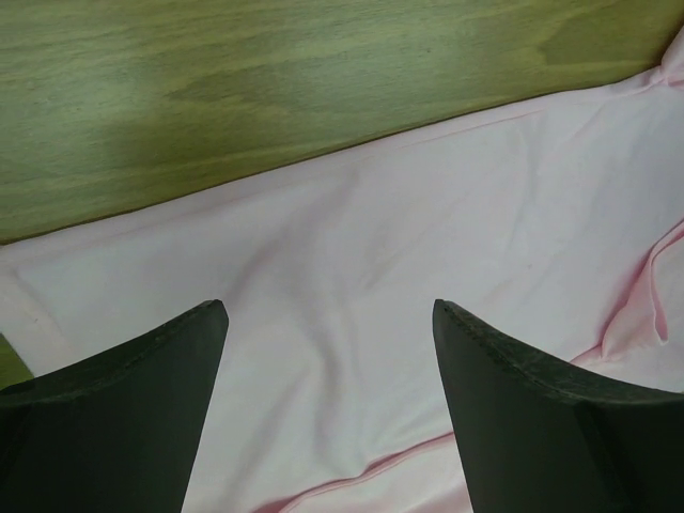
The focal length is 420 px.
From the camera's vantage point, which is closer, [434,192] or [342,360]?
[434,192]

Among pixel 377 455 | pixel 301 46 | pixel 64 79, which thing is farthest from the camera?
pixel 377 455

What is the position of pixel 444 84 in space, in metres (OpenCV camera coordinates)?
(0.051, -0.091, 0.212)

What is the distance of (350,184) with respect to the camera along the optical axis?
8.48 inches

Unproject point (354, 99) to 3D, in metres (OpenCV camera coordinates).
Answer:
(0.004, -0.078, 0.200)

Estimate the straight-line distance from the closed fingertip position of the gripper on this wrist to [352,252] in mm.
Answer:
87

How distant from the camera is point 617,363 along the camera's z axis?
0.37 meters

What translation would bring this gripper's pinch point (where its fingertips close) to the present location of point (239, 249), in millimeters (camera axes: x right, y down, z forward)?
(-47, -23, 60)

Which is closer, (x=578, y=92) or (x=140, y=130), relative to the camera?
(x=140, y=130)

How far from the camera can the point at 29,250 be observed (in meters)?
0.18

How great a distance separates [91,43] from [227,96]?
2.05 inches

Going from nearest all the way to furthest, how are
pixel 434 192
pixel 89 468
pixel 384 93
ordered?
pixel 89 468
pixel 384 93
pixel 434 192

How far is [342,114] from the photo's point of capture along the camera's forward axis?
20.1 cm

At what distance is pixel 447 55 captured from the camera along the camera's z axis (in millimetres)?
206

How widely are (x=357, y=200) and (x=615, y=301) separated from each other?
24.8 cm

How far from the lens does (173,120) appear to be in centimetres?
17.7

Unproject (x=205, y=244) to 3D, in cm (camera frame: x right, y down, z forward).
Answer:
(-6.7, -0.9, 20.2)

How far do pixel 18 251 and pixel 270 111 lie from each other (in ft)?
0.41

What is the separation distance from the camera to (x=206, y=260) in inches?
8.10

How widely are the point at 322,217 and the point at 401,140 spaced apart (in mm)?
57

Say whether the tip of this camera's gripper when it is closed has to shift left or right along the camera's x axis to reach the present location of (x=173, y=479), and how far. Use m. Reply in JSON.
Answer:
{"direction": "left", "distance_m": 0.037}

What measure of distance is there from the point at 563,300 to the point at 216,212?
0.843ft

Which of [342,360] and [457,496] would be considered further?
[457,496]

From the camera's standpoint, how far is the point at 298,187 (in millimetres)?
206

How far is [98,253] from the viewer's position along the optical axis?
0.19 m

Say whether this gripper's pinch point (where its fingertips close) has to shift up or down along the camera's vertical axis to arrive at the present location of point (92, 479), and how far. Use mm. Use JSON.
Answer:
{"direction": "down", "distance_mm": 21}
